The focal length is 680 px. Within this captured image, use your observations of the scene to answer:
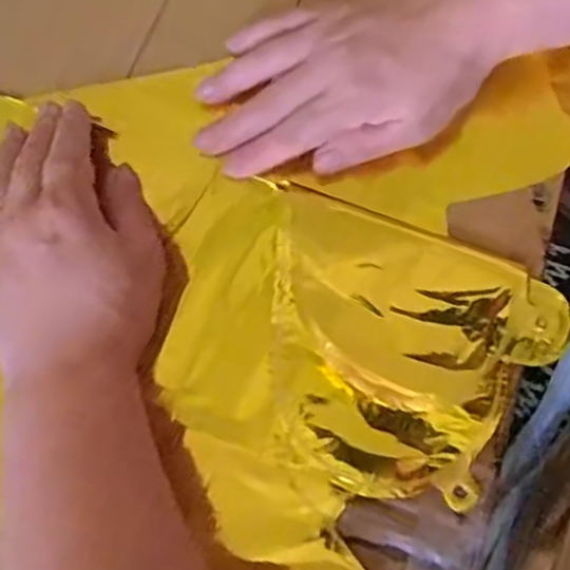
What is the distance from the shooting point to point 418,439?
0.32m

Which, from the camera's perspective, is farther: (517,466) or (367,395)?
(517,466)

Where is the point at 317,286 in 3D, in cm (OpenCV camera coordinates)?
(1.7, 0.0, 33.2)

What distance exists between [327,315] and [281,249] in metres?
0.04

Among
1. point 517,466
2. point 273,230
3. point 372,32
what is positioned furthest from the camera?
point 517,466

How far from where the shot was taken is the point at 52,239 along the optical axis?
317 millimetres

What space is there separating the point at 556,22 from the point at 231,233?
19.7cm

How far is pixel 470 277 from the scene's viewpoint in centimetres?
33.2

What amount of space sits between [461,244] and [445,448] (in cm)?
9.8

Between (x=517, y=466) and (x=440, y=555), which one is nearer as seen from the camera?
(x=440, y=555)

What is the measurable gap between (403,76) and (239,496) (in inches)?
8.26

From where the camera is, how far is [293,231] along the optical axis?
347mm

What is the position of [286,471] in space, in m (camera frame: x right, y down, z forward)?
(0.003, 0.084, 0.329)

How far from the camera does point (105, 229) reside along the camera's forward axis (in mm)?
328

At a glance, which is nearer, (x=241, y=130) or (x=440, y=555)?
(x=440, y=555)

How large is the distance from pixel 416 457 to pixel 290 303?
0.303 ft

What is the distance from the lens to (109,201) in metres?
0.34

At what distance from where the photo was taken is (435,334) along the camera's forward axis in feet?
1.06

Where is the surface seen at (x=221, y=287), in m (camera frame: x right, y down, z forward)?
(-0.031, 0.000, 0.357)

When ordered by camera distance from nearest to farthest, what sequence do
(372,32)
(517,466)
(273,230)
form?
(372,32) < (273,230) < (517,466)

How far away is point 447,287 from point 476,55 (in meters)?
0.12

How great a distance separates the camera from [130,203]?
0.35 m

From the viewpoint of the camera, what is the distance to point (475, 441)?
1.034 feet
